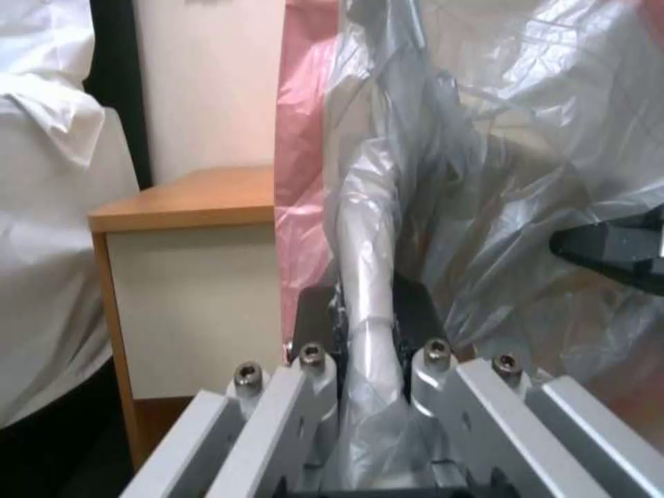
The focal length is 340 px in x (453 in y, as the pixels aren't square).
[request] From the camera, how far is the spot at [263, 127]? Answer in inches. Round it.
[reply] 25 in
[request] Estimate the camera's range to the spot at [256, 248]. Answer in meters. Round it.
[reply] 0.35 m
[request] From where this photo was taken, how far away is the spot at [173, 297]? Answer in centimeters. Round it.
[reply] 36 cm
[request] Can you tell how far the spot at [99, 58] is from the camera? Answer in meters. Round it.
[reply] 0.56 m
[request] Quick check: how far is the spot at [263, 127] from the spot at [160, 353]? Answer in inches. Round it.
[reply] 15 in
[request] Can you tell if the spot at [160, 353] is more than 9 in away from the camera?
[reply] Yes
